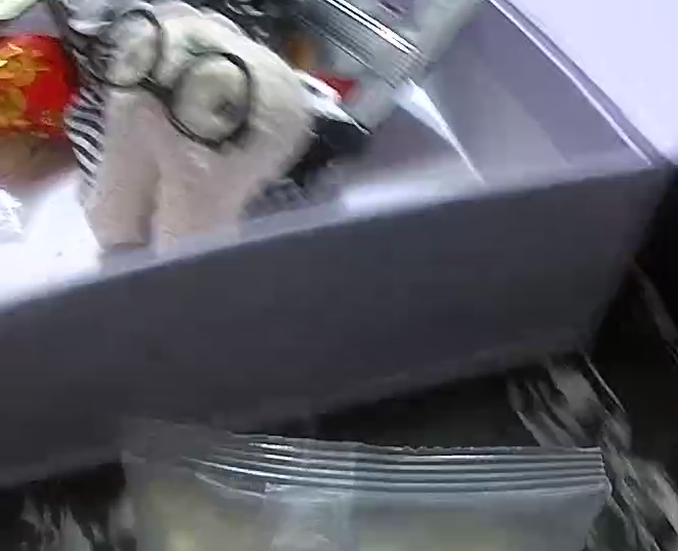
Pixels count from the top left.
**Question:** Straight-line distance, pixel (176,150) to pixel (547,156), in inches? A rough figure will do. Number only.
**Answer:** 3

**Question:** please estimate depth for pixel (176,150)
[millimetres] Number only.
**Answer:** 129

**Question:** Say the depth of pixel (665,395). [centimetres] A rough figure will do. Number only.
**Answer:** 14

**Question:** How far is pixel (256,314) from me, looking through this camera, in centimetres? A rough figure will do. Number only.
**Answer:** 11

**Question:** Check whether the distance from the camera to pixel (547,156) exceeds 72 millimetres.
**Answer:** yes

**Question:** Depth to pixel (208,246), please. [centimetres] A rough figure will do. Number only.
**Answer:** 9

